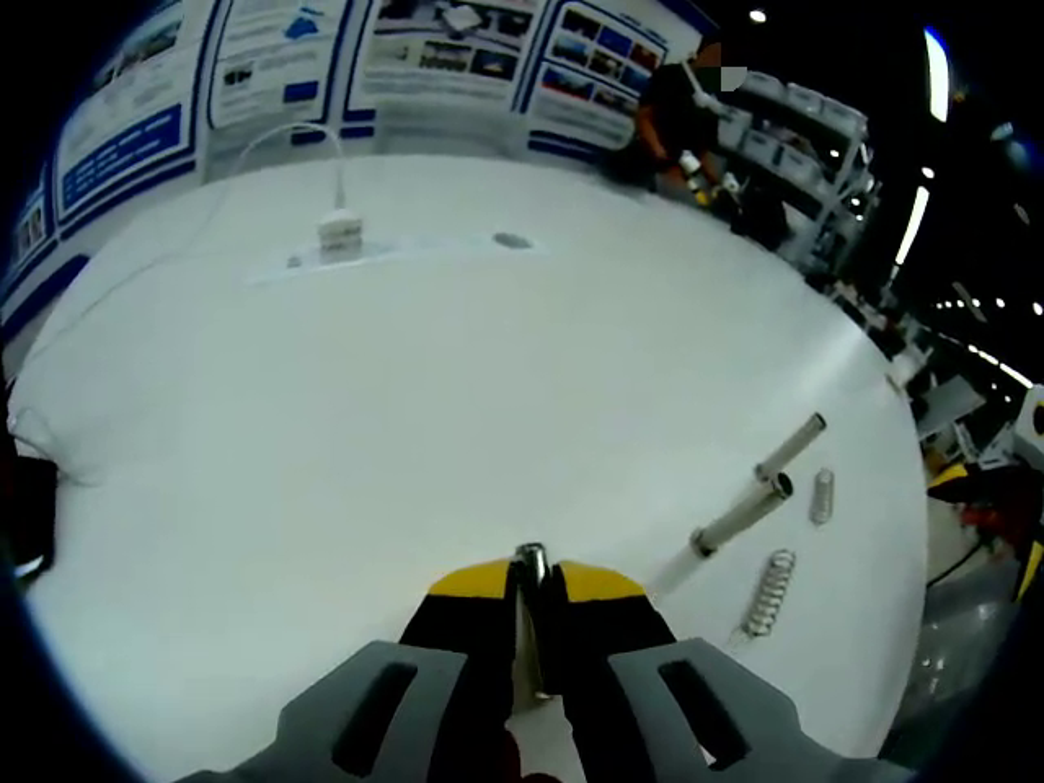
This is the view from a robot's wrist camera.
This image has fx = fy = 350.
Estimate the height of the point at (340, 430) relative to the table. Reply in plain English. Its height is 0.000 m.
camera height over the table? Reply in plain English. The camera is at 0.130 m.
